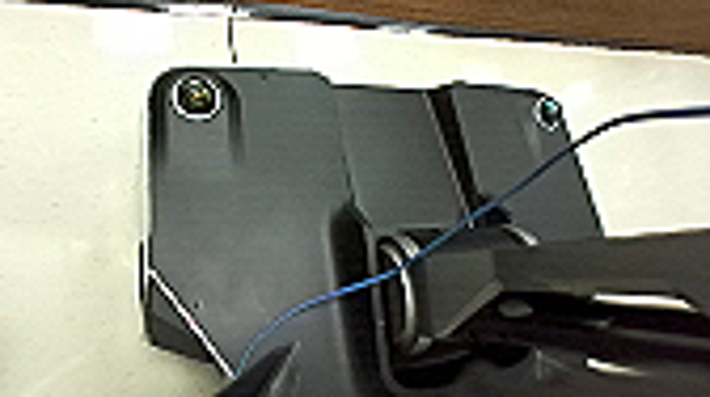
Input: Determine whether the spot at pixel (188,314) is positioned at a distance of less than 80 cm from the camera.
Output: yes
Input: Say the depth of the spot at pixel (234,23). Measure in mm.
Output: about 799 mm
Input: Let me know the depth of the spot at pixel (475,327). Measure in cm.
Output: about 33.3 cm
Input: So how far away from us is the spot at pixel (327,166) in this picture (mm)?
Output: about 479 mm
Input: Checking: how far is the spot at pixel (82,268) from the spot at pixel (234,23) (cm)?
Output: about 54.7 cm
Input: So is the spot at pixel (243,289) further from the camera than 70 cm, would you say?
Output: no
